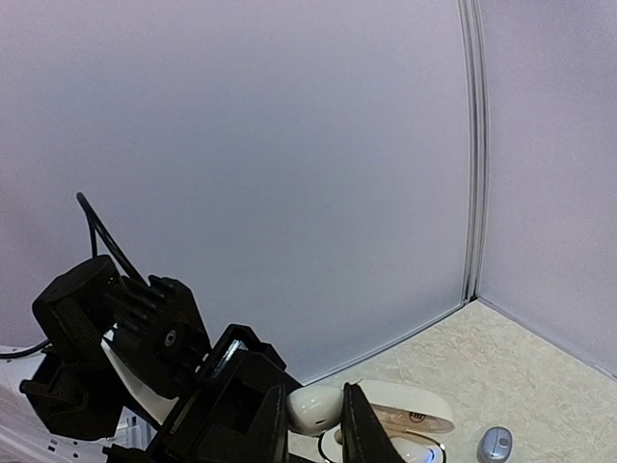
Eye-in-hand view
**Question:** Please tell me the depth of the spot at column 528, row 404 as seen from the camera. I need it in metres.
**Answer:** 0.41 metres, roughly.

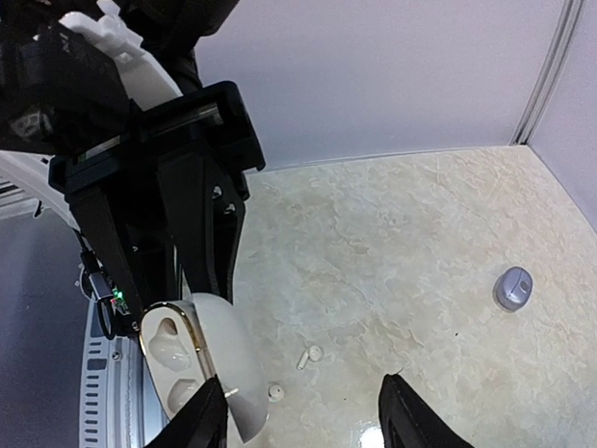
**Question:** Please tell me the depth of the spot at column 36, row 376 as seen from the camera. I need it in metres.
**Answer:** 0.30 metres, roughly.

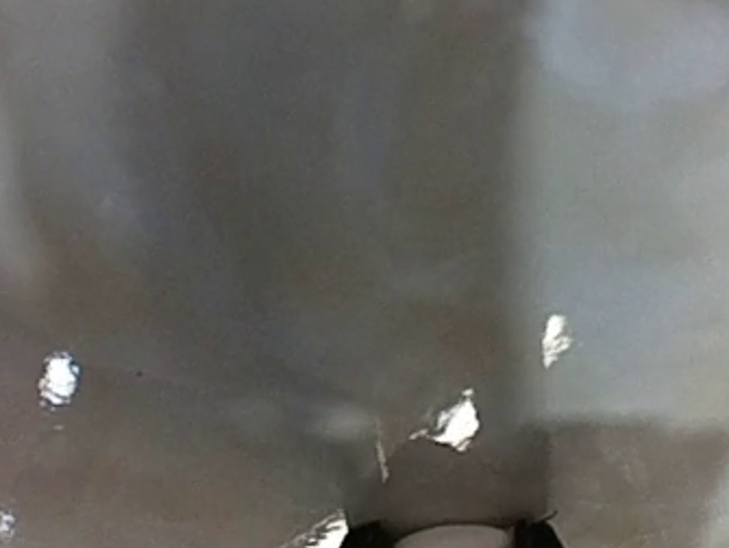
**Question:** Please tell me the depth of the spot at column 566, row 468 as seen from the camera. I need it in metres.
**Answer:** 0.09 metres, roughly.

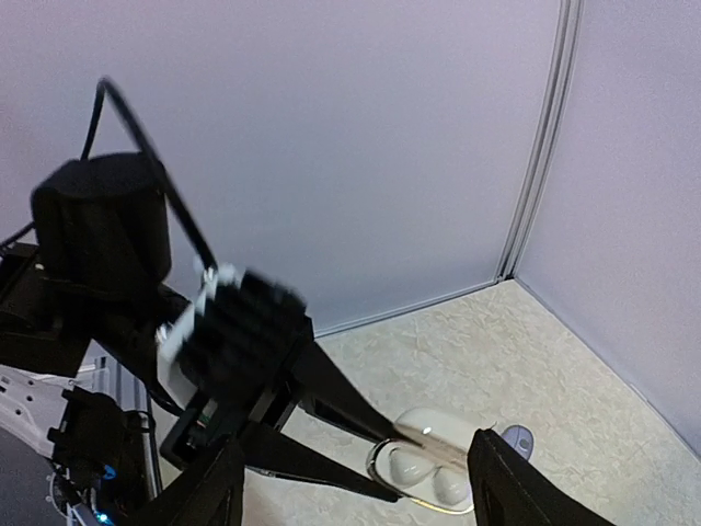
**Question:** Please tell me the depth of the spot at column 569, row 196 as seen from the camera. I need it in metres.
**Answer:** 0.60 metres, roughly.

